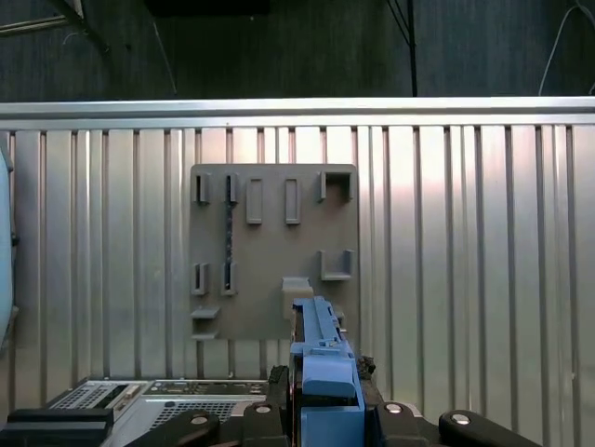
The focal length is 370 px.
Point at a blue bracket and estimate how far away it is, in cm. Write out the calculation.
Position in the image: (329, 368)
Edges: (301, 376), (356, 369)
Apparent span = sqrt((356 - 301)^2 + (376 - 369)^2) = 55 px
Physical span: about 1.9 cm
Depth = focal length * physical span / apparent span = 370 * 1.9 / 55 = 12.8 cm
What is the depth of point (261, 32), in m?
1.29
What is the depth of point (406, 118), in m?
0.47
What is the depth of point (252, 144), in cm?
46.3
